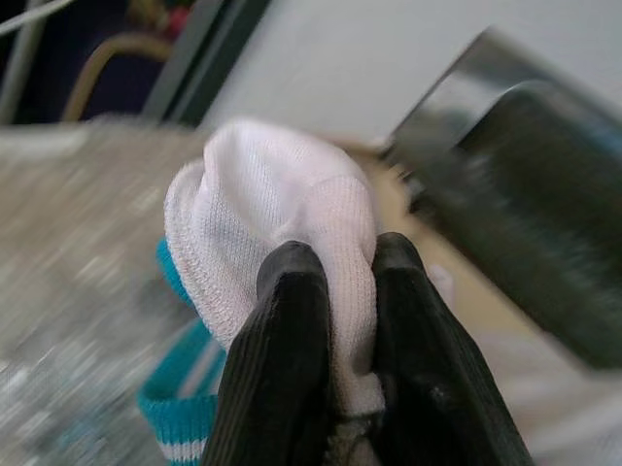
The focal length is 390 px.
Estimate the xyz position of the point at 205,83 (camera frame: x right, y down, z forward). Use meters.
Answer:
(-0.183, -0.248, 0.694)

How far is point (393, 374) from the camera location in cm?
6.0

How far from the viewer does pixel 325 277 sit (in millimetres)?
72

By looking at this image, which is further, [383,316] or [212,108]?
[212,108]

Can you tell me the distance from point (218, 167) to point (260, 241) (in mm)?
24

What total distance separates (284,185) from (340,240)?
0.04 metres

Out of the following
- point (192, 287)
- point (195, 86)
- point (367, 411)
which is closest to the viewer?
point (367, 411)

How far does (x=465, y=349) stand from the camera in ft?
0.20

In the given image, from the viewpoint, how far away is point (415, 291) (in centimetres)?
6.7

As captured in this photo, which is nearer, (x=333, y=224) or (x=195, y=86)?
(x=333, y=224)

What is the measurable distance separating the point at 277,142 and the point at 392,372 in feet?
0.25

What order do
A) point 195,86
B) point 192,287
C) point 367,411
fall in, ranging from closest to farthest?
point 367,411 → point 192,287 → point 195,86

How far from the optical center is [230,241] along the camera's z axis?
0.341 feet

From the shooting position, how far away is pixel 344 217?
0.08 meters

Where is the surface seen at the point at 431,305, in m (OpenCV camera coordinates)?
(0.020, 0.013, 0.065)

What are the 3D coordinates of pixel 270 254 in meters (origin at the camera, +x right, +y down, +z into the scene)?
(-0.008, 0.006, 0.085)

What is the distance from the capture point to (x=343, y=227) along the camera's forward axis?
0.08 metres

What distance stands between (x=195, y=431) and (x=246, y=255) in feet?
0.14

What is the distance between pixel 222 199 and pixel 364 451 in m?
0.07

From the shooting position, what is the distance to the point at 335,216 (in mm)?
84

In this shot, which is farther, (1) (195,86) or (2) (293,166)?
(1) (195,86)

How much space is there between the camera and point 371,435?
2.43 inches

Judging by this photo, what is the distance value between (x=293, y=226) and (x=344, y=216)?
0.02 meters
